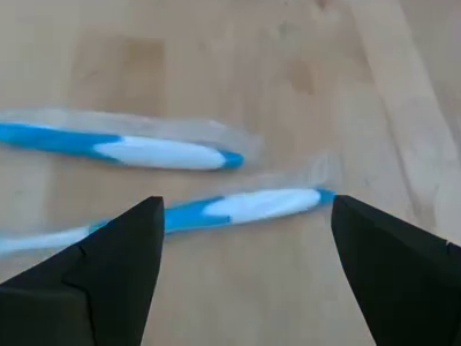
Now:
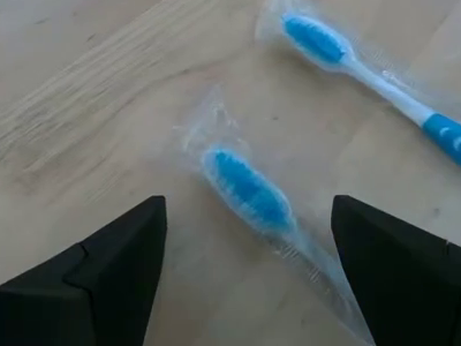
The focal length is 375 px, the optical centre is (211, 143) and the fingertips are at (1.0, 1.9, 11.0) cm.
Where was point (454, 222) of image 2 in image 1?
[35, 192]
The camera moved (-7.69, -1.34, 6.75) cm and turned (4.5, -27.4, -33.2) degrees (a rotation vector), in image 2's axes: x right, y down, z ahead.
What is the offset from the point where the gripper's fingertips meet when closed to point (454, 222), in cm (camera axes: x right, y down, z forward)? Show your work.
In image 1: (35, 192)
Lens distortion: small
With the camera's turn undone = (35, 192) rotated by (-4.5, 27.4, 33.2) degrees = (210, 168)
Disparity in x = 210 - 454 = -244 px
Pixels from centre = 210 - 211 = -1 px
Depth = (focal length * move right - pixels from centre * move ahead) / disparity = (375 * (-7.69) - (-1) * 6.75) / (-244) = (-2883.75 - (-6.75)) / (-244) = -2877 / (-244) = 11.8 cm
Right of the camera ≈ 7.8 cm
Down from the camera ≈ 2.5 cm
Offset = (right, down, depth) - fingertips = (7.8, 2.5, 11.8) - (1.0, 1.9, 11.0) = (6.8, 0.6, 0.8) cm
Between the fingers? no
